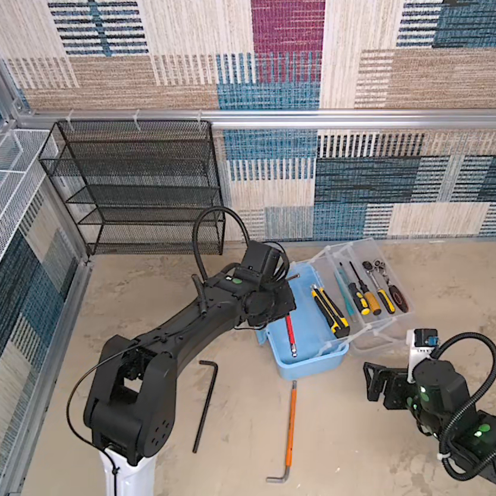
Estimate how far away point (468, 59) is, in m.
0.90
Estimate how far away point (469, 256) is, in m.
1.21
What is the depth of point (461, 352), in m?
1.02
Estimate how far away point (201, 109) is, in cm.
95.8
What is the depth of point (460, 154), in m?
1.08
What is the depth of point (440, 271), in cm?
117.9
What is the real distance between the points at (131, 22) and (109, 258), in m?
0.60
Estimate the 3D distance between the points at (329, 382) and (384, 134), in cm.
57.3
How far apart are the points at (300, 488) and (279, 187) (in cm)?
69.6
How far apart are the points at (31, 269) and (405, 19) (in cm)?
94.0
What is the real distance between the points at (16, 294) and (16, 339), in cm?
9.7
